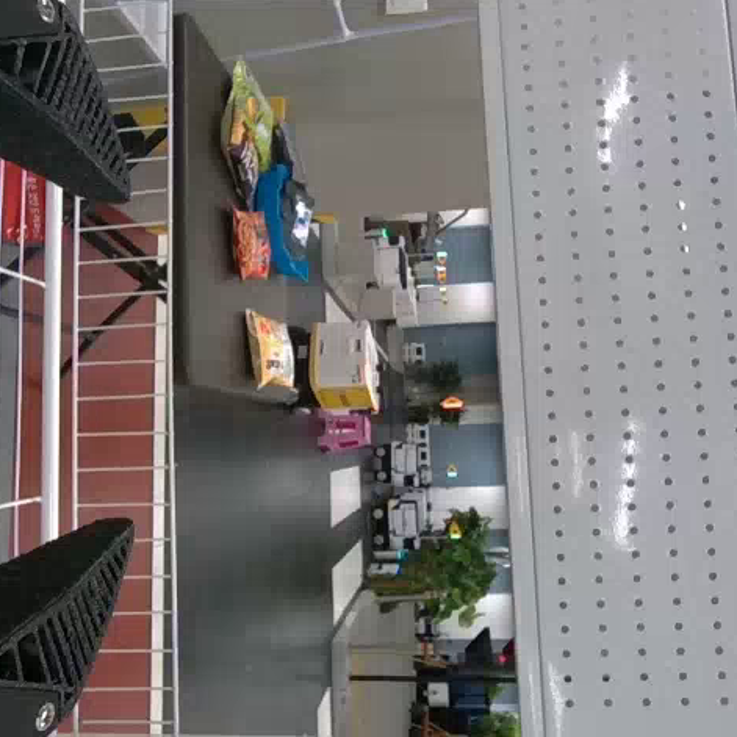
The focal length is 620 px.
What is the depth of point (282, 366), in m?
1.591
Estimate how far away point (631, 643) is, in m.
0.393
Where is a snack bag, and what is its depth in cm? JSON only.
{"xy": [271, 349], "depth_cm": 152.6}
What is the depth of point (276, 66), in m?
1.797
